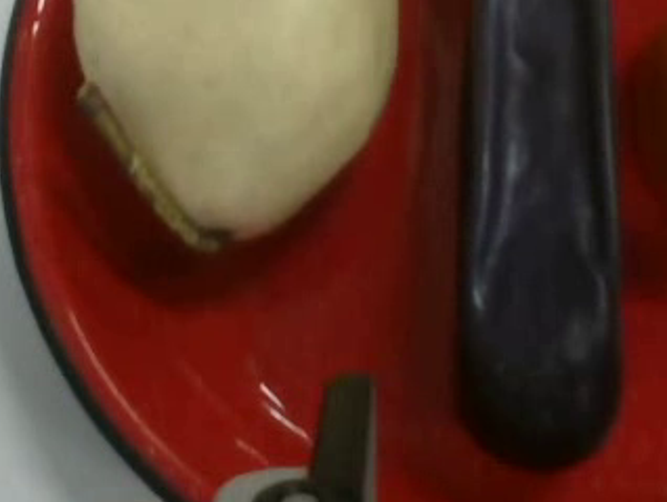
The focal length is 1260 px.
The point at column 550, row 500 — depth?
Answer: 27.7 cm
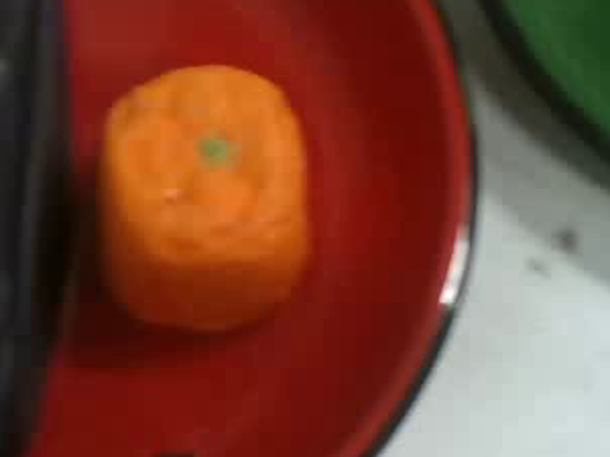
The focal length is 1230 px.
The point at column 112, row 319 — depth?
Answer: 32.2 cm
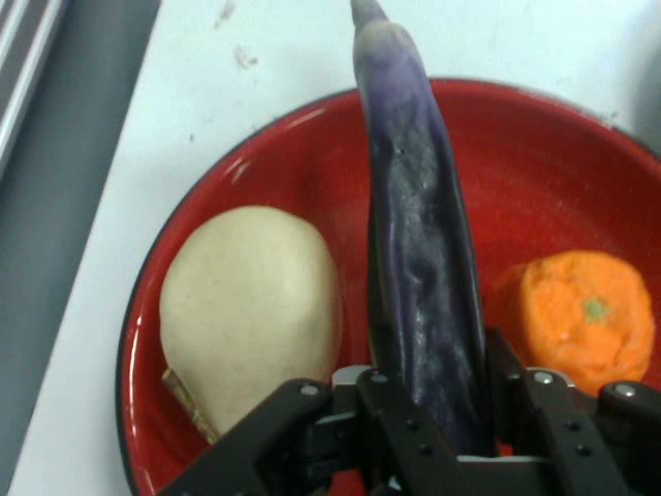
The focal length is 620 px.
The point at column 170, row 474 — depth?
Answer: 23.8 cm
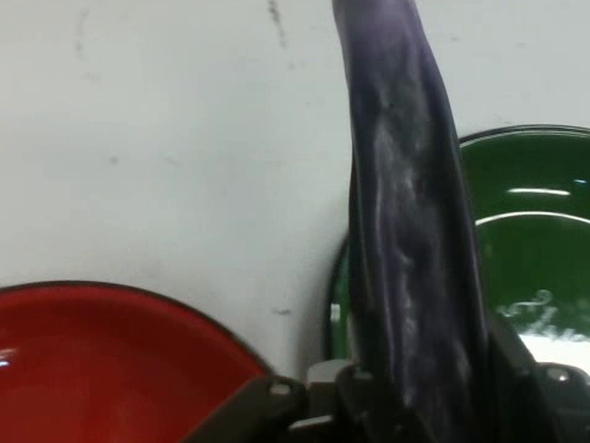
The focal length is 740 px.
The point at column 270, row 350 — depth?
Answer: 35.4 cm
